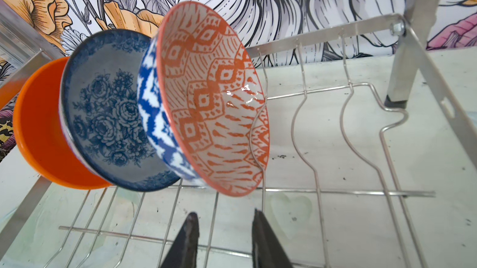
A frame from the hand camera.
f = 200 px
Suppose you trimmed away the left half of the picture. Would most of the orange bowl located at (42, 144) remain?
no
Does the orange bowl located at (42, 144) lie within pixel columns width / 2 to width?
no
